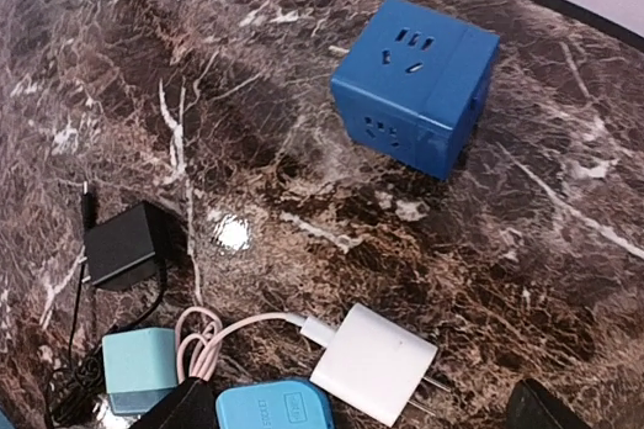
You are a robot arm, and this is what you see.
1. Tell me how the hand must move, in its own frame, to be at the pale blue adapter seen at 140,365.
Using the gripper's own axes, the move from the fingertips to the pale blue adapter seen at 140,365 is 4.4 in to the left, 2.8 in down and 2.5 in forward.
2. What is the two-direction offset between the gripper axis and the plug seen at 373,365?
To line the gripper up with the plug seen at 373,365 in its own frame, it should move 0.2 in to the right and 2.1 in down.
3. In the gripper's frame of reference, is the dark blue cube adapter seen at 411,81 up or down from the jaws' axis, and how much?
In tool coordinates, the vertical delta from the gripper's pointing axis to the dark blue cube adapter seen at 411,81 is 2.1 in up.
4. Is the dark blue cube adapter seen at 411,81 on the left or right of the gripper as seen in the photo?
The lateral correction needed for the dark blue cube adapter seen at 411,81 is to the right.
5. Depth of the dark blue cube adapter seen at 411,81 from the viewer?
The z-distance from the camera to the dark blue cube adapter seen at 411,81 is 6.8 in.
